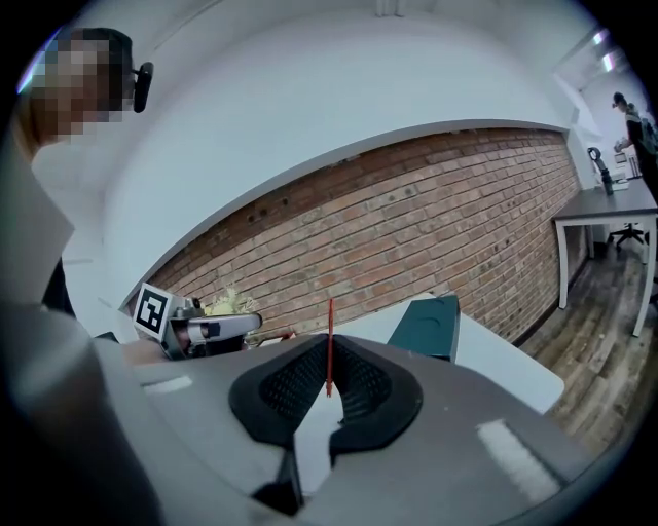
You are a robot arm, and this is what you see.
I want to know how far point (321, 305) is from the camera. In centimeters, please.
70.9
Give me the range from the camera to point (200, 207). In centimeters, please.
59.4
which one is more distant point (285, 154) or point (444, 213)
point (444, 213)
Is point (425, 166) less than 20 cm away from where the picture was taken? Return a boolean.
false
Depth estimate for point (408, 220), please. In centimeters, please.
63.9
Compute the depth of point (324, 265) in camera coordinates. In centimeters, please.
69.3
